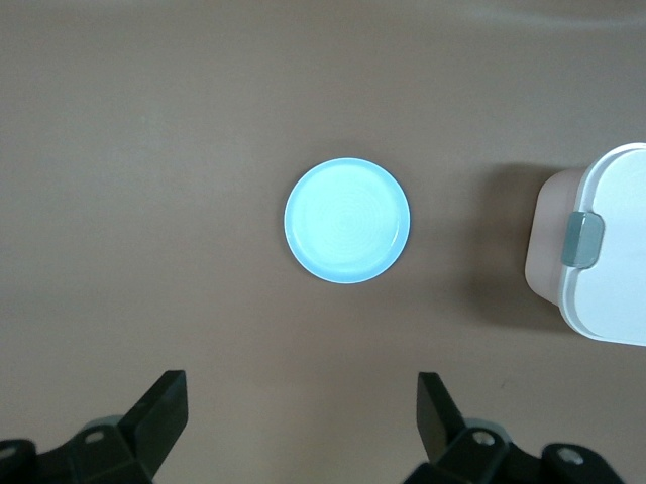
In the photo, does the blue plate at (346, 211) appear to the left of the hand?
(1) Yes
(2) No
2
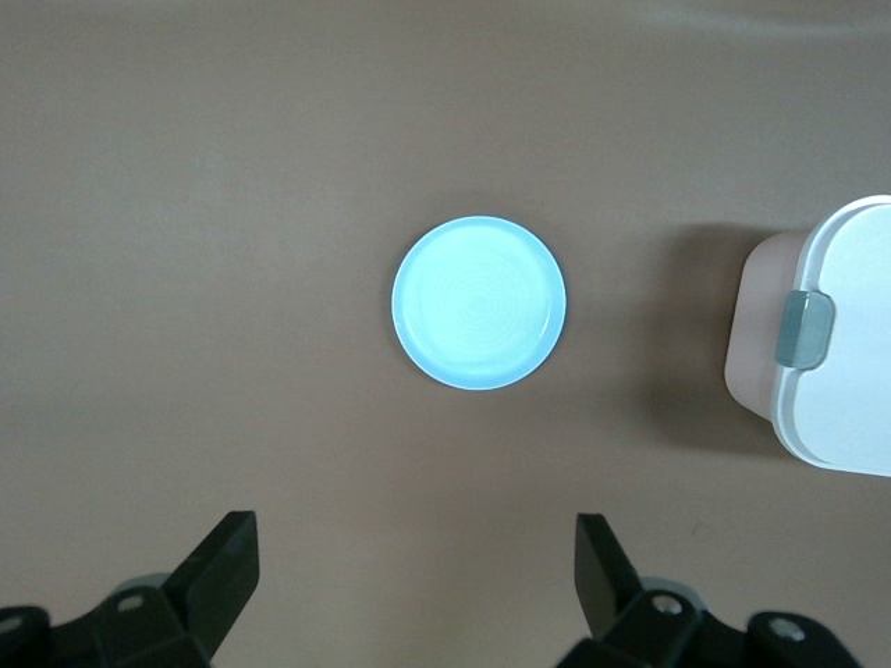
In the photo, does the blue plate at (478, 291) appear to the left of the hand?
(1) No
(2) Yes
1
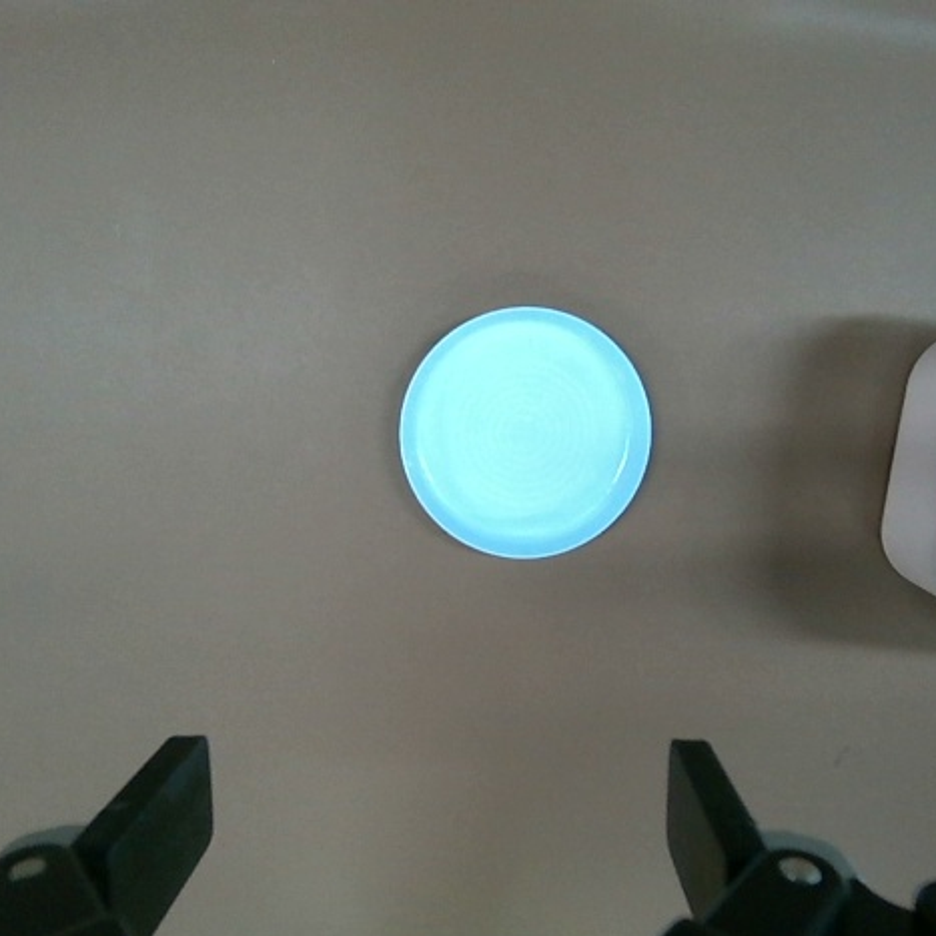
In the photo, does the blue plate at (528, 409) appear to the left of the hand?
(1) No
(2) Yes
1
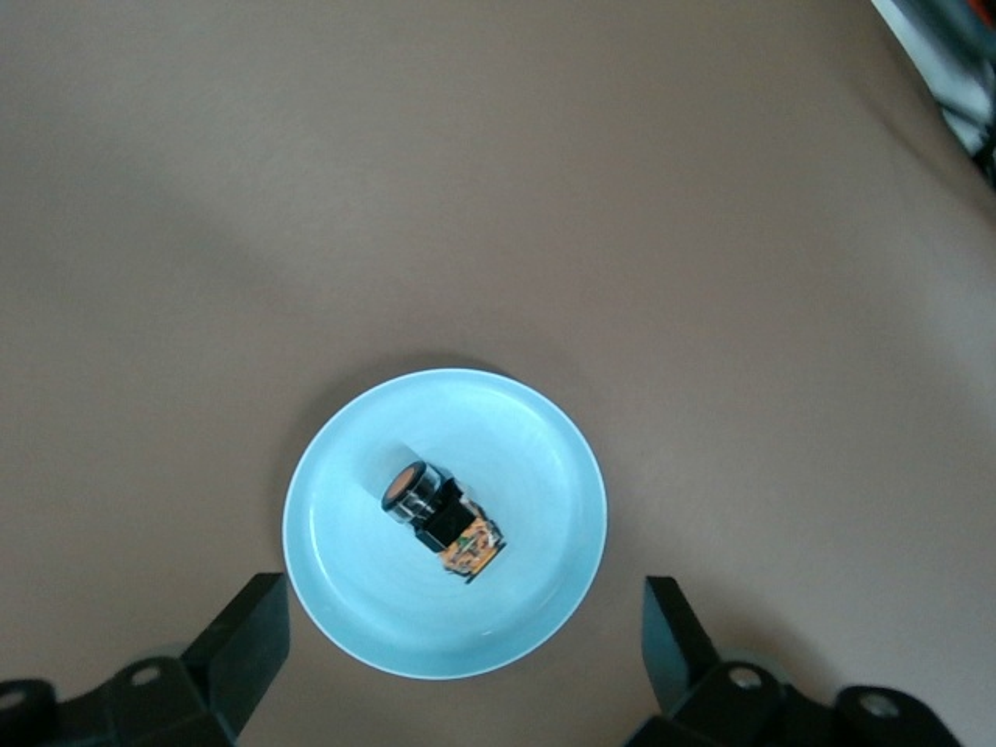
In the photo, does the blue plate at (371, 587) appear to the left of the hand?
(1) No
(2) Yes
2
